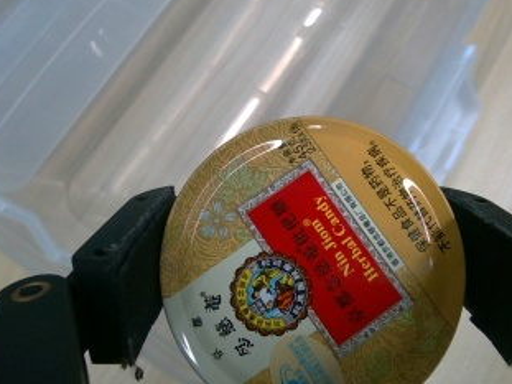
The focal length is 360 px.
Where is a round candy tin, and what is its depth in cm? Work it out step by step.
Position in the image: (313, 259)
Edges: (163, 249), (461, 249)
Apparent size = 461 − 163 = 298 px
Actual size ≈ 6.6 cm
Depth = focal length × actual size ÷ apparent size = 360 × 6.6 ÷ 298 = 8.0 cm
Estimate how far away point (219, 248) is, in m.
0.078
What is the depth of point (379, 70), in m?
0.272
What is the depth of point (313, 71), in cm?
27.2
